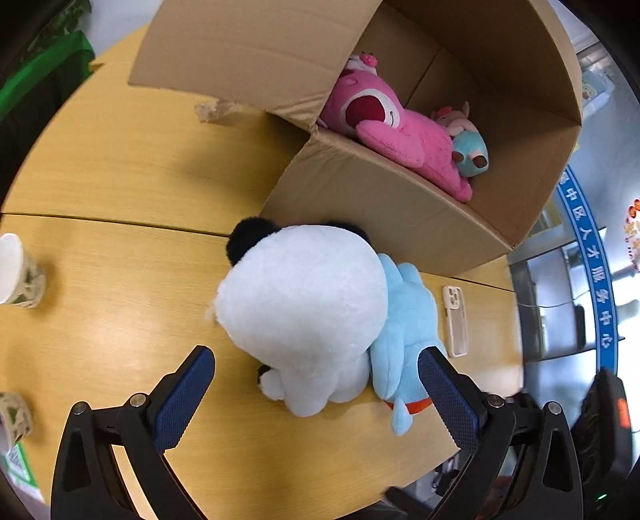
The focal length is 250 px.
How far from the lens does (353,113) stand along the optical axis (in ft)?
0.91

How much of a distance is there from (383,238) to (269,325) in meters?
0.21

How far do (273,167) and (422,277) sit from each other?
1.087 feet

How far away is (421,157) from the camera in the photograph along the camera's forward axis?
31.6cm

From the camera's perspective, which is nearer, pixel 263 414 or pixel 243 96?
pixel 243 96

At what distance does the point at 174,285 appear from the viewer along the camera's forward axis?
239 mm

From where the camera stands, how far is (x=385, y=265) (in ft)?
0.97

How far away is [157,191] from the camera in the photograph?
0.25 meters

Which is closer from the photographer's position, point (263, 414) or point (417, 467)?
point (263, 414)

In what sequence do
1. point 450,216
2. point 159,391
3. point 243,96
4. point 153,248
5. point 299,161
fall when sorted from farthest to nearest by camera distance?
1. point 450,216
2. point 153,248
3. point 299,161
4. point 243,96
5. point 159,391

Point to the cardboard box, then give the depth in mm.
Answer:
(383, 208), 263 mm

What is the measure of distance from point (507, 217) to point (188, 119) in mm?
609

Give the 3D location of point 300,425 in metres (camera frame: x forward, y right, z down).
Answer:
(0.260, -0.019, 0.181)

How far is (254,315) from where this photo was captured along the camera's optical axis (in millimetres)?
190

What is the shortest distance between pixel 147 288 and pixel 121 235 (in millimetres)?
75

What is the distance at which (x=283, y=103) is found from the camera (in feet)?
0.49

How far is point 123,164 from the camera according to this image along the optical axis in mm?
233

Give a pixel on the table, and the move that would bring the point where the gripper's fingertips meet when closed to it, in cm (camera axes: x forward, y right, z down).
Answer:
[120, 167], offset (9.9, -26.6, -18.2)

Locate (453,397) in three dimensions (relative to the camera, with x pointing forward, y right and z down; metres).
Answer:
(0.074, 0.051, 0.045)
